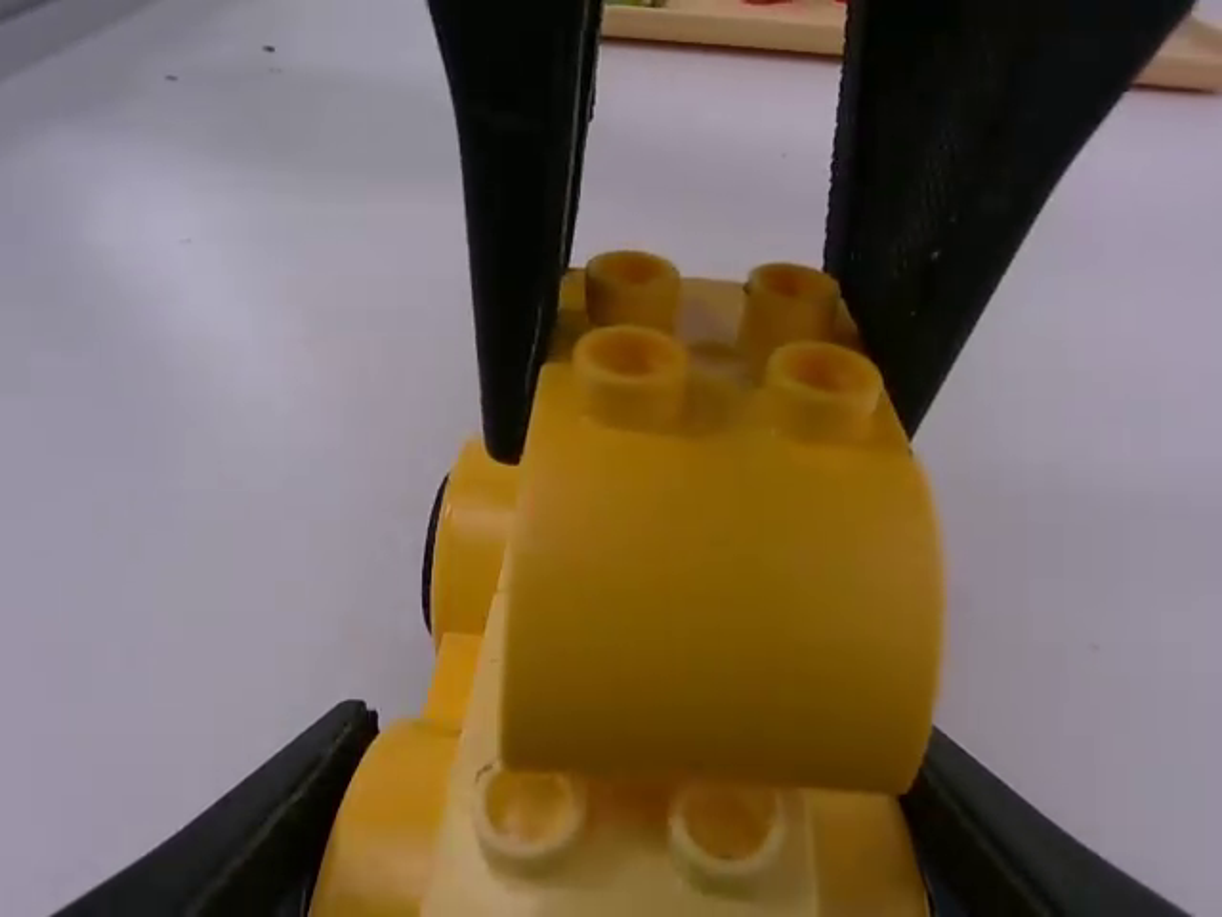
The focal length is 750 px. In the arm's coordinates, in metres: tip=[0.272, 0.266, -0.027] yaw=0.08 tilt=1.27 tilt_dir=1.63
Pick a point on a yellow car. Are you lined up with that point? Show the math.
Yellow car: at (623, 872)
Where the gripper would land, going straight down: (618, 742)
Offset right in the image ≈ -0.002 m
Offset up in the image ≈ -0.024 m
Image right, in the arm's axes = (cos(yaw), sin(yaw)) = (cos(0.08), sin(0.08)) = (0.997, 0.080)
Image up, in the arm's axes = (-sin(yaw), cos(yaw)) = (-0.080, 0.997)
Move = offset right · image right + offset up · image up = -0.002 · (0.997, 0.080) + (-0.024) · (-0.080, 0.997) = (0.000, -0.024) m
Target = tip + move = (0.272, 0.266) + (0.000, -0.024) = (0.272, 0.242) m
Length of the move = √(0.000² + (-0.024)²) = 0.024 m
Lined up (within 0.02 m)? 0.024 ≥ 0.02, so no
